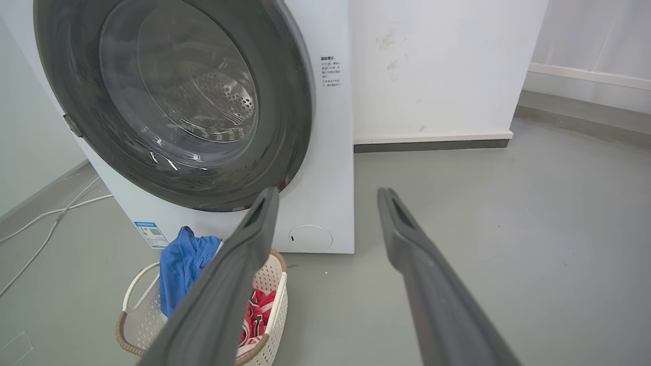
Question: Work out which of pixel (x=578, y=343) and pixel (x=54, y=204) is closer to the camera.
Answer: It looks like pixel (x=578, y=343) is nearer.

Question: Is the distance from the camera to pixel (x=506, y=190) greater than the distance to pixel (x=581, y=349)?
Answer: yep

Question: Which one is closer up, pixel (x=346, y=134) or pixel (x=405, y=76)?
Answer: Pixel (x=346, y=134), by the look of it.

Question: At what distance from the camera does pixel (x=551, y=295) appear?
Answer: Roughly 22.2 inches from the viewpoint.

Question: How far apart, point to point, are pixel (x=346, y=134) and pixel (x=581, y=349)?
Answer: Around 25.3 inches.

Question: Report the point-to-point distance between pixel (x=578, y=343) and pixel (x=551, y=295).
Answer: Close to 4.2 inches.

